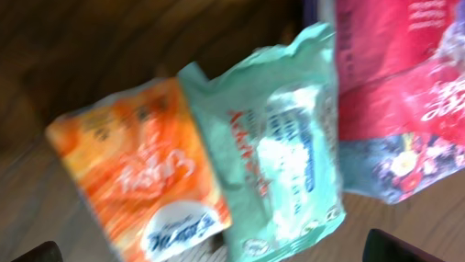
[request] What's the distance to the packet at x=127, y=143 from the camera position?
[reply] 11.4 centimeters.
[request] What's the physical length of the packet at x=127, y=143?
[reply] 7.3 centimeters.
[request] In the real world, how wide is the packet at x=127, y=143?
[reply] 5.0 centimeters.
